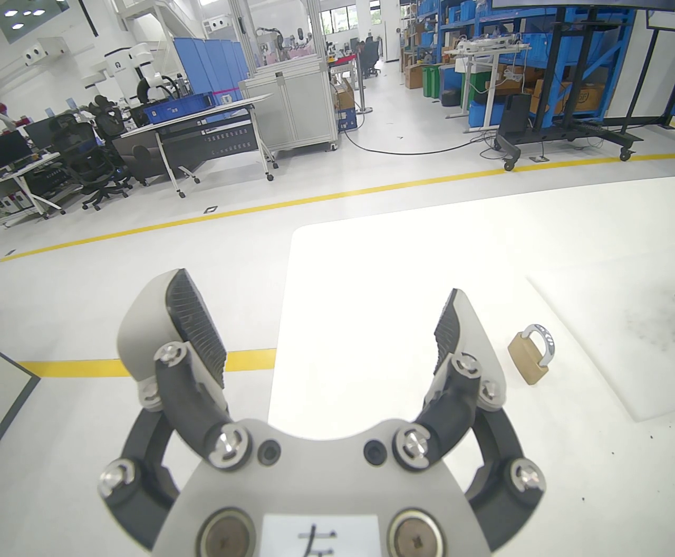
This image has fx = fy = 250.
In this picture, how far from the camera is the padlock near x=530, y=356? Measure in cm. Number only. 24
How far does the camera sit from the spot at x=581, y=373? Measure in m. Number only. 0.25
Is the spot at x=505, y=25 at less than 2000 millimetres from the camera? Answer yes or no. No
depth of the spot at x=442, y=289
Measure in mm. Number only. 355
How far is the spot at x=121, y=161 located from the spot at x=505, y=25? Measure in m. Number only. 6.01
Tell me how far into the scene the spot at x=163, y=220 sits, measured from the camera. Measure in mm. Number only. 2593
